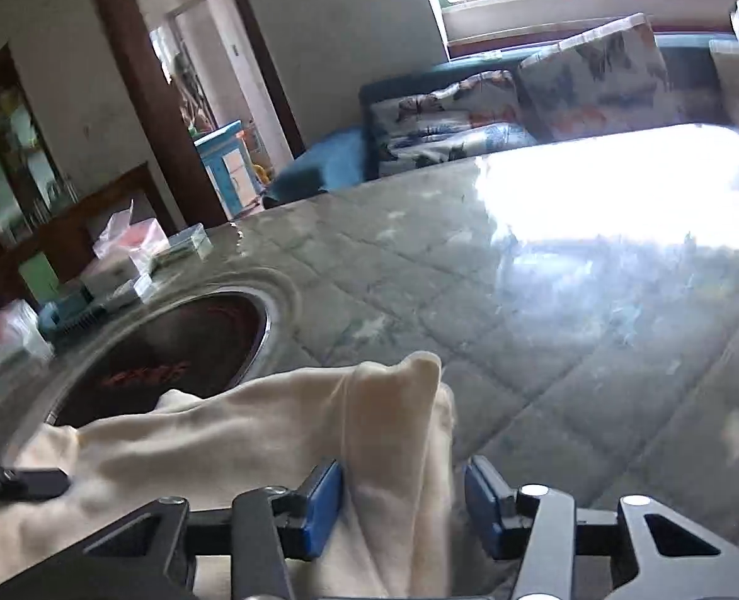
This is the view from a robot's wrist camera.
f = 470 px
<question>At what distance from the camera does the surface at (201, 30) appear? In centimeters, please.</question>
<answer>369 centimetres</answer>
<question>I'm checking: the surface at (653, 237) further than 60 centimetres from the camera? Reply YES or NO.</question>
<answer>NO</answer>
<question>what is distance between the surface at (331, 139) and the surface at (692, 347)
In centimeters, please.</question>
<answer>178 centimetres</answer>
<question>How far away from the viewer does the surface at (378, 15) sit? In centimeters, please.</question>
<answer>182 centimetres</answer>
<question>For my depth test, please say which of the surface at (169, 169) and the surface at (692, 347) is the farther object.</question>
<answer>the surface at (169, 169)</answer>
